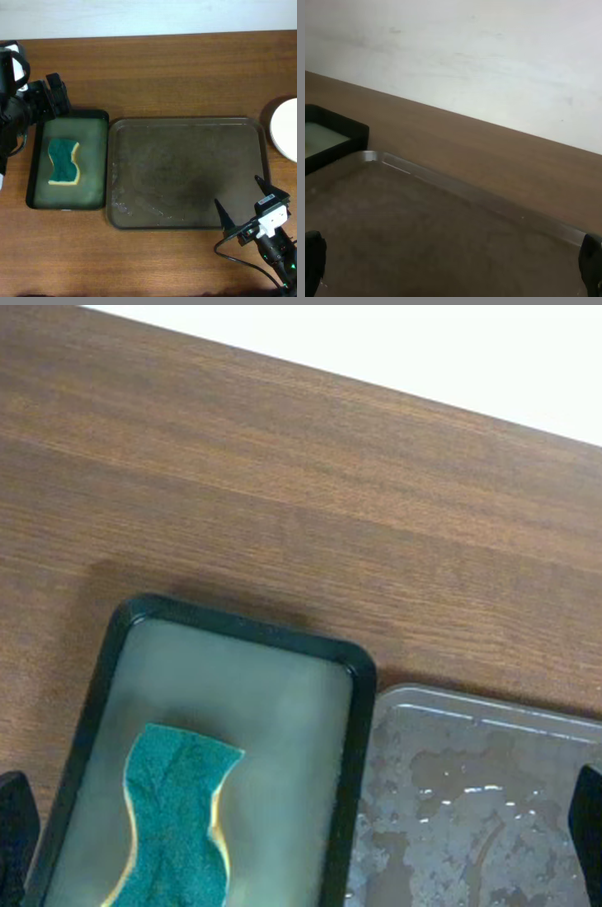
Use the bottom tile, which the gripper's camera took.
### How far above or below the gripper's pointing line is the greenish tray seen at (309, 865) in the wrist camera image?
25 centimetres down

